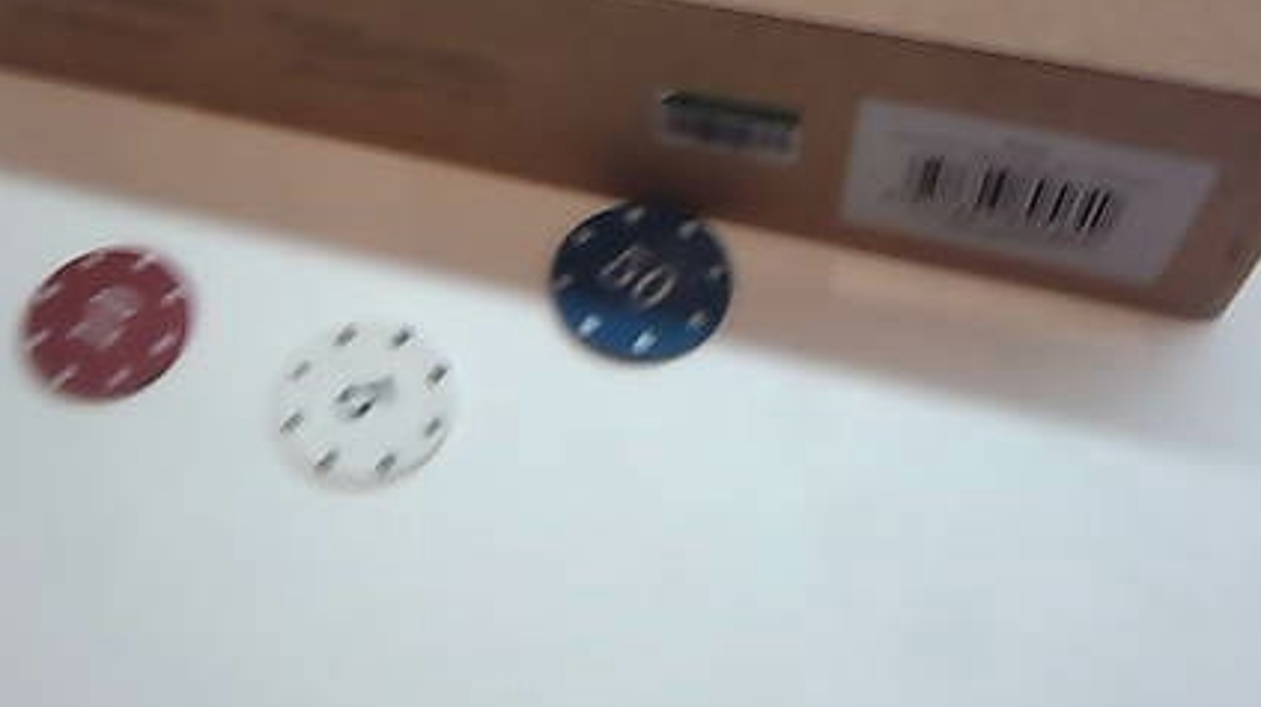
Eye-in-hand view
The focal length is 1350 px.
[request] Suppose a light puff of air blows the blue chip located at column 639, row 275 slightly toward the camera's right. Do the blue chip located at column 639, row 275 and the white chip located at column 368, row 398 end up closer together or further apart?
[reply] further apart
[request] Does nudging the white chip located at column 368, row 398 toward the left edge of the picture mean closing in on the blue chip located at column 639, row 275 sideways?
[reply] no
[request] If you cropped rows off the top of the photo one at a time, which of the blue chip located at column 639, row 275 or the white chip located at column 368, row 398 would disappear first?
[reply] the blue chip
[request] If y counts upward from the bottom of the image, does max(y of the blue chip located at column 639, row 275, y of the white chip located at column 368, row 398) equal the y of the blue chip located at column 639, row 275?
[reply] yes
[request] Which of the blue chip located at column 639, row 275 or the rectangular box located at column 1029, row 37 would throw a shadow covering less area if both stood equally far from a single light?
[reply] the blue chip
